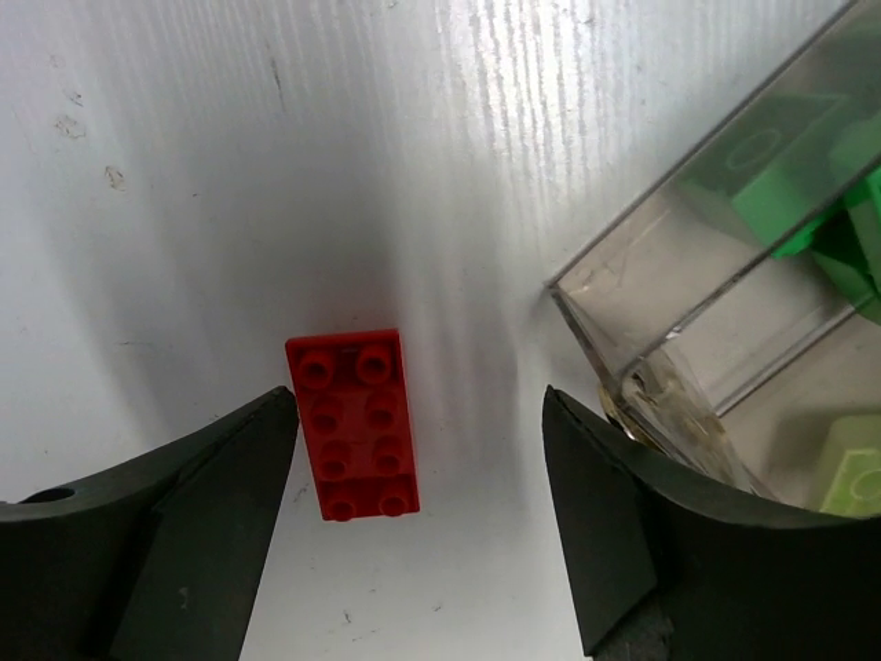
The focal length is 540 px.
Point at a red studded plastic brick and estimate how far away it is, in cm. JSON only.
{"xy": [350, 389], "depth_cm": 15.3}
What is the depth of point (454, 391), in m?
0.176
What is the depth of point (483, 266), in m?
0.159
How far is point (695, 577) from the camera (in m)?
0.061
